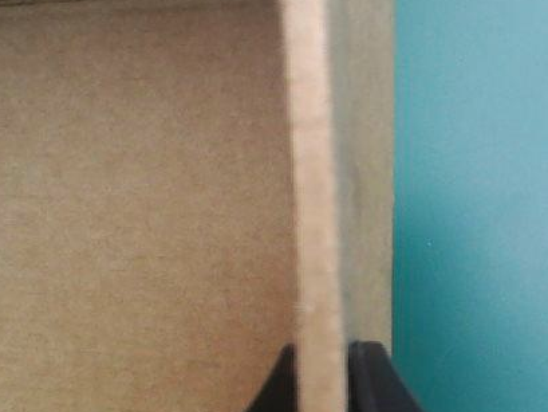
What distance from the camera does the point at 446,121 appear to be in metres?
0.328

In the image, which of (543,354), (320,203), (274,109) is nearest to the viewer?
(320,203)

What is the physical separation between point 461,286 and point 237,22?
0.192 m

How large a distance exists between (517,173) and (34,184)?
223 mm

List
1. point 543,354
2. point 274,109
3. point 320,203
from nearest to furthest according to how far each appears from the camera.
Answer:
point 320,203, point 274,109, point 543,354

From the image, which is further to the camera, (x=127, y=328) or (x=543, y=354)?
(x=543, y=354)

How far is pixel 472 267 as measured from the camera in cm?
31.0

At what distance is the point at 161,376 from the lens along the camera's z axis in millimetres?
181

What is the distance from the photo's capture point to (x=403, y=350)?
0.313 meters

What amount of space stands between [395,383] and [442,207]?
23.1 cm

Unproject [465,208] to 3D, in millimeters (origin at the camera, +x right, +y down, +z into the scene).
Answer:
(93, 1, 317)

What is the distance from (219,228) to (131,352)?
41mm

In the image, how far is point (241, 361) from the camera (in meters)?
0.178

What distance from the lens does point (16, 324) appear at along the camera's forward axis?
18.6 centimetres

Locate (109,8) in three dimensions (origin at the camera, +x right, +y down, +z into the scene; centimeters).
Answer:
(-4.2, -5.0, 17.4)

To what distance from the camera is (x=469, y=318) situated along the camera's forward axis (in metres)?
0.306

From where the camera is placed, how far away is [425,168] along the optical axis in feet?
1.072

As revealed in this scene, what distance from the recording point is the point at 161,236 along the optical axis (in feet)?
0.586

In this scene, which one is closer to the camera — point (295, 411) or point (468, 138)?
point (295, 411)

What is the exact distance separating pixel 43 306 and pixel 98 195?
3.4 centimetres

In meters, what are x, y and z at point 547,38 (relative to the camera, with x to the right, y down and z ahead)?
(0.134, -0.083, 0.320)

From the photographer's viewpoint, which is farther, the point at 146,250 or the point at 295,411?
the point at 146,250

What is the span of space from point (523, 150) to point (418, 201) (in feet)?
0.182
